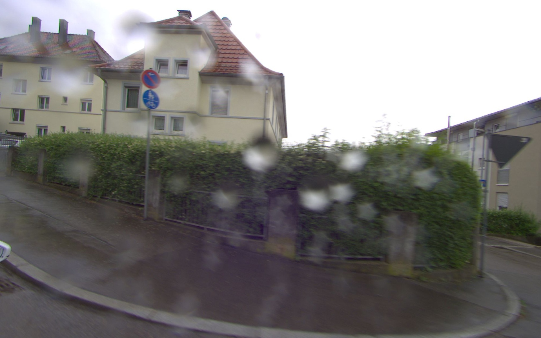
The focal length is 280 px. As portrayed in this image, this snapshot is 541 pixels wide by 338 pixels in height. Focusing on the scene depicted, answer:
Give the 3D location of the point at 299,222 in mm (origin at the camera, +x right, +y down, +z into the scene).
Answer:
(483, 773, 4855)

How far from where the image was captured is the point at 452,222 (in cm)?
552

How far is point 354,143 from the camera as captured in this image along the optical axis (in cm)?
552

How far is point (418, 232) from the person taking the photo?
5180mm

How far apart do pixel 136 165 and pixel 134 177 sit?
0.30m

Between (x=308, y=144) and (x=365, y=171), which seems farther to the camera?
(x=308, y=144)

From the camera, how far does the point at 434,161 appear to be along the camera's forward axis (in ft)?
18.1

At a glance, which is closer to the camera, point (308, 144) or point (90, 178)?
point (308, 144)

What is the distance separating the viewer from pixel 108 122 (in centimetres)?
1439

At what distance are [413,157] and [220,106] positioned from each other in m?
10.7

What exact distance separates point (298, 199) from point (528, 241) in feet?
59.5

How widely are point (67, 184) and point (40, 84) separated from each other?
25.6 m

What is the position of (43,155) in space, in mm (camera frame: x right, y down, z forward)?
(-8278, -737, 10080)

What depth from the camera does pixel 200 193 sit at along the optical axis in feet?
18.3

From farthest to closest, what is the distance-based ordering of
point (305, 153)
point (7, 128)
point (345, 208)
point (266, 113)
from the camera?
point (7, 128) > point (266, 113) > point (305, 153) > point (345, 208)

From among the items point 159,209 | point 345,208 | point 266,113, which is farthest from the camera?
point 266,113

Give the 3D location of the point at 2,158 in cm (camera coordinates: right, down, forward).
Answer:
(-1241, -79, 1282)

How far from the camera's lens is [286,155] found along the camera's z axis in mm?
5141

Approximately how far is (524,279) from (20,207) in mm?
12039

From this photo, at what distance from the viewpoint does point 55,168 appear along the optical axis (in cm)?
924

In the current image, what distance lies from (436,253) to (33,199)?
368 inches

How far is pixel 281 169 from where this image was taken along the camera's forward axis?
5030mm
